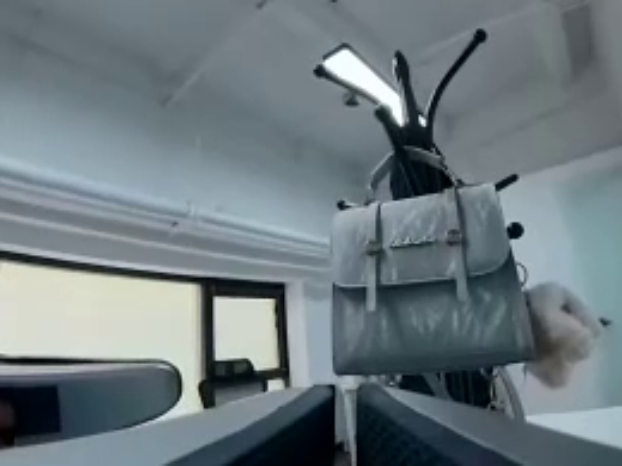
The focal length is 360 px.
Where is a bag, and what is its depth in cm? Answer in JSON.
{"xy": [424, 273], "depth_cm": 34.7}
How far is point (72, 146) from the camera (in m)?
1.942
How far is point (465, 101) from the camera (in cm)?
339.7
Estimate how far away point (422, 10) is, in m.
2.394
